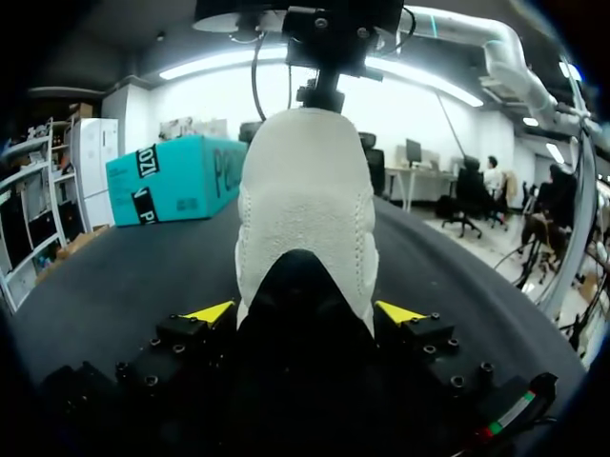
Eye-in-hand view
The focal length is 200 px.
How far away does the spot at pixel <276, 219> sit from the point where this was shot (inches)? 3.1 in
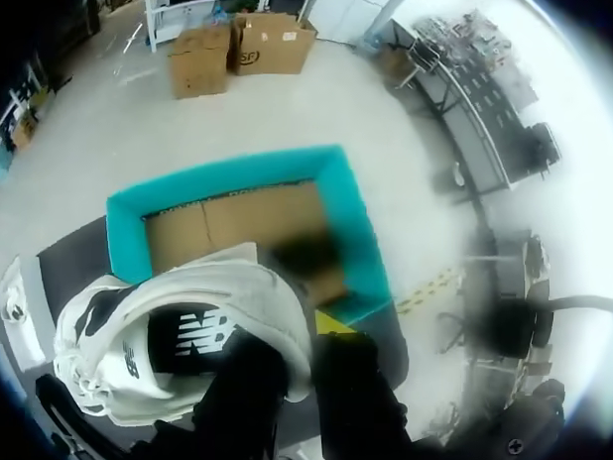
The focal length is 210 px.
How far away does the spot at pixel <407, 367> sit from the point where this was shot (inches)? 18.8 in
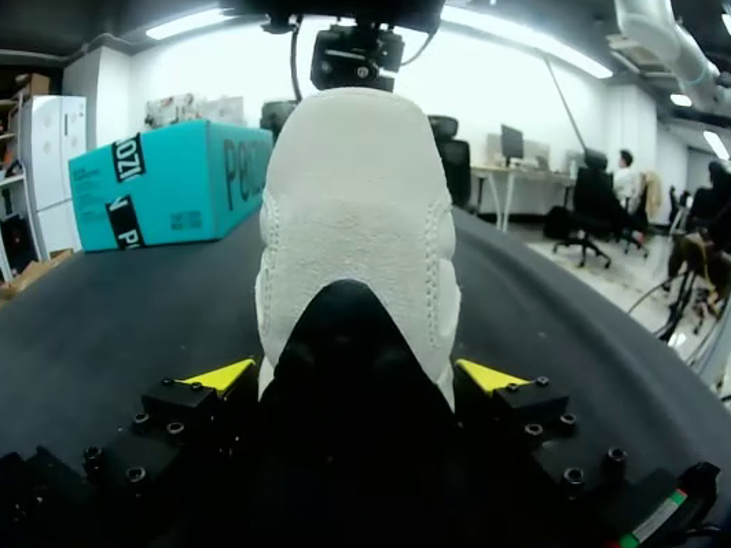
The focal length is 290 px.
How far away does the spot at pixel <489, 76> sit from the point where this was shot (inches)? 101.3 in
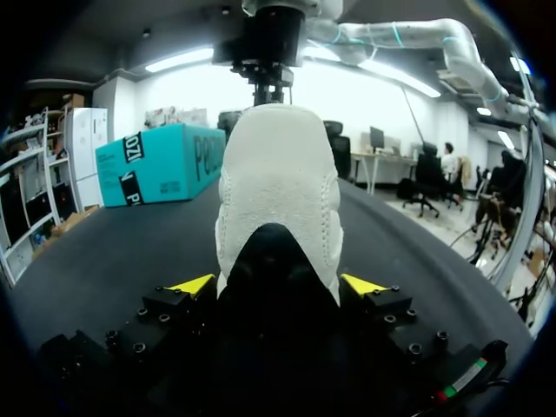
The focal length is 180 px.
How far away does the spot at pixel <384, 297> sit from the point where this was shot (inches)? 2.6 in
